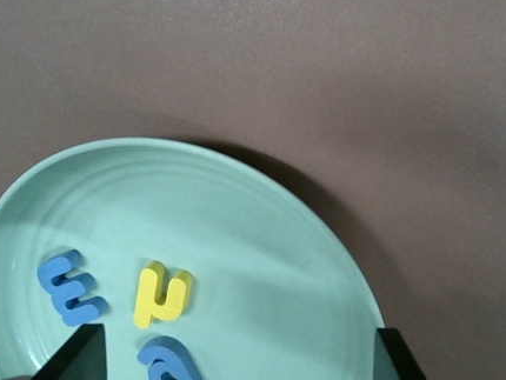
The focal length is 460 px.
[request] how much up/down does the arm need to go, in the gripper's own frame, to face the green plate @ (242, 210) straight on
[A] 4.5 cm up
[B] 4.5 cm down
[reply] A
